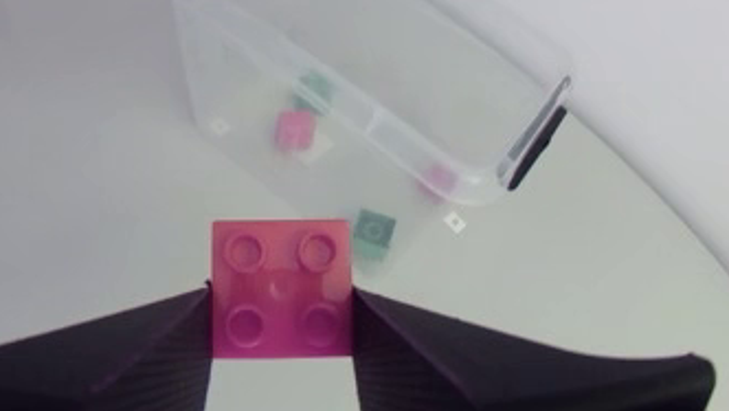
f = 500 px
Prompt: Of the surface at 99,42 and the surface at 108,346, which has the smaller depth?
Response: The surface at 108,346 is closest.

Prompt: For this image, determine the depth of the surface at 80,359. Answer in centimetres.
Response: The camera is 4.9 cm from the surface at 80,359.

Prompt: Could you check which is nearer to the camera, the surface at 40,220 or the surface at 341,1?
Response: The surface at 40,220 is closest.

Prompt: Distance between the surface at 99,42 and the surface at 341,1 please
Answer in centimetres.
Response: Straight line: 27.6 cm.

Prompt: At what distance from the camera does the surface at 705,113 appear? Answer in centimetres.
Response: Roughly 47.0 cm from the viewpoint.

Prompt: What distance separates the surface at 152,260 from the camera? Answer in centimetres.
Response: That's 36.3 cm.

